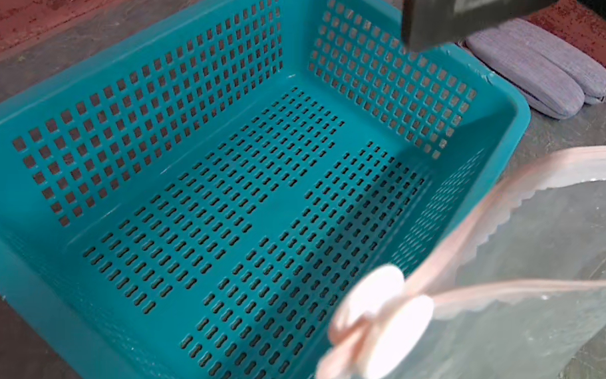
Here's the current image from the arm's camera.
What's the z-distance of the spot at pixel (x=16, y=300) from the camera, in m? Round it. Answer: 0.22 metres
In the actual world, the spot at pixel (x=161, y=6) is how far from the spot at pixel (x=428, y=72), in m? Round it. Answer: 0.31 metres
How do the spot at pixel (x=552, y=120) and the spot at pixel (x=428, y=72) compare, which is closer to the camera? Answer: the spot at pixel (x=428, y=72)
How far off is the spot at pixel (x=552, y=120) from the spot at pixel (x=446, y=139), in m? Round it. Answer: 0.20 metres
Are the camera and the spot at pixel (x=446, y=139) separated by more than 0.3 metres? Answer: yes
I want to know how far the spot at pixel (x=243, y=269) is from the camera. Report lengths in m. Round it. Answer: 0.36 metres
